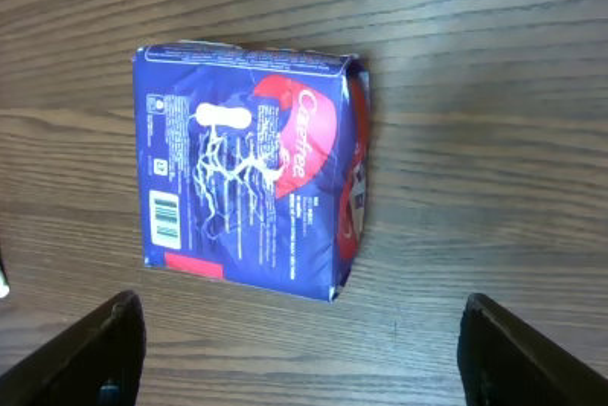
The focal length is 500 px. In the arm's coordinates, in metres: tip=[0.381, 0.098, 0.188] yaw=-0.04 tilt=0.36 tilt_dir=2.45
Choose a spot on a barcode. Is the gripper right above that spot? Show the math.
Barcode: pixel (166, 225)
Where the gripper would land: (399, 130)
Offset right in the picture ≈ -0.119 m
Offset up in the picture ≈ -0.050 m
Picture right, in the arm's axes = (cos(yaw), sin(yaw)) = (cos(-0.04), sin(-0.04)) = (0.999, -0.040)
Picture up, in the arm's axes = (-sin(yaw), cos(yaw)) = (0.040, 0.999)
Move = offset right · picture right + offset up · picture up = -0.119 · (0.999, -0.040) + (-0.050) · (0.040, 0.999) = (-0.121, -0.045) m
Target = tip + move = (0.381, 0.098) + (-0.121, -0.045) = (0.260, 0.053) m
Length of the move = √((-0.121)² + (-0.045)²) = 0.129 m
Lined up (within 0.02 m)? 0.129 ≥ 0.02, so no
